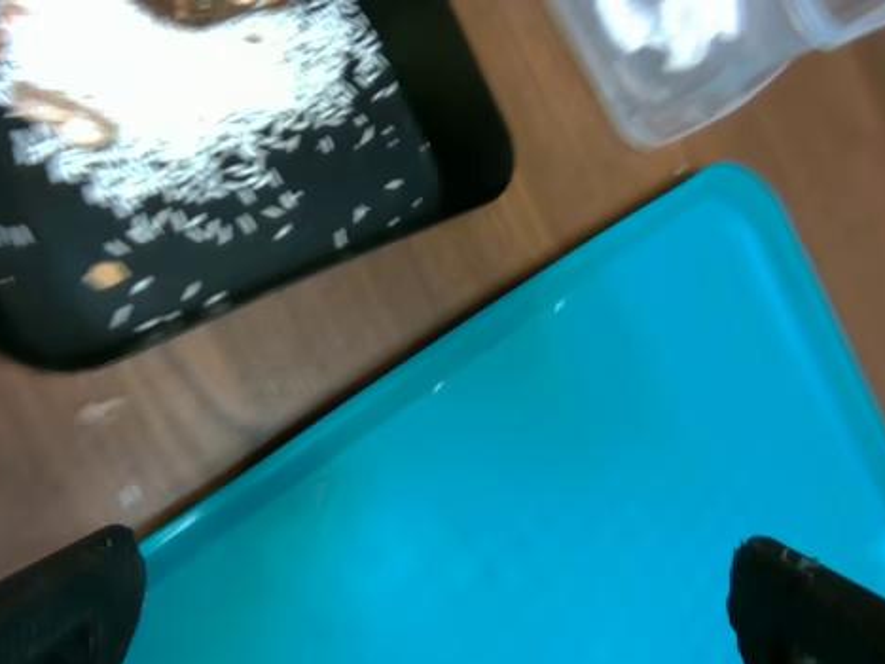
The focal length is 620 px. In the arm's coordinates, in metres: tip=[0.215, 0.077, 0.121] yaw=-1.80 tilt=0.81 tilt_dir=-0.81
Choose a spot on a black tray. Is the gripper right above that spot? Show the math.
Black tray: at (40, 329)
Where the gripper would land: (243, 507)
Offset right in the image ≈ -0.064 m
Offset up in the image ≈ 0.054 m
Image right, in the arm's axes = (cos(yaw), sin(yaw)) = (cos(-1.80), sin(-1.80)) = (-0.227, -0.974)
Image up, in the arm's axes = (-sin(yaw), cos(yaw)) = (0.974, -0.227)
Move = offset right × image right + offset up × image up = -0.064 × (-0.227, -0.974) + 0.054 × (0.974, -0.227) = (0.067, 0.050) m
New position = tip + move = (0.215, 0.077) + (0.067, 0.050) = (0.282, 0.127) m
Distance to move = √(0.067² + 0.050²) = 0.084 m
Lined up (within 0.02 m)? 0.084 ≥ 0.02, so no
